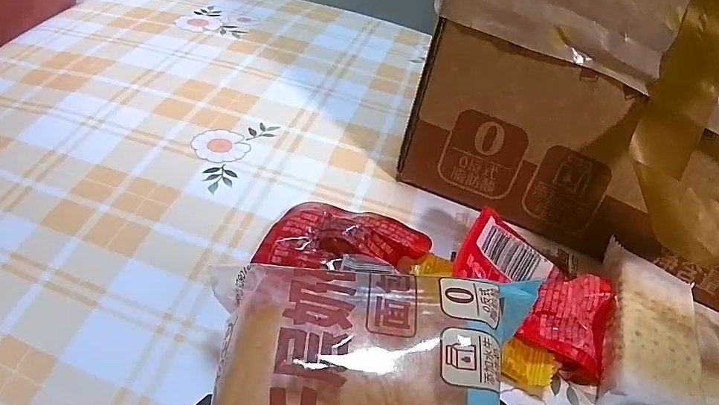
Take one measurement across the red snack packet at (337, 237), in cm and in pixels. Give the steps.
True size ≈ 6.9 cm
Opposite edges: (269, 231), (430, 246)
Size in the image = √((430 − 269)² + (246 − 231)²) = 162 px
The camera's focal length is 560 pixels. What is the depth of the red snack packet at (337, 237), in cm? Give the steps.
Depth = focal length × true size / size in the image = 560 × 6.9 / 162 = 23.9 cm
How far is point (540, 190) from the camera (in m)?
0.262
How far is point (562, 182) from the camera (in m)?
0.255
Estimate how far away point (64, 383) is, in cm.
17.1
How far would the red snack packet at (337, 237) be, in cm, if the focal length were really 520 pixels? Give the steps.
Depth = focal length × true size / size in the image = 520 × 6.9 / 162 = 22.1 cm
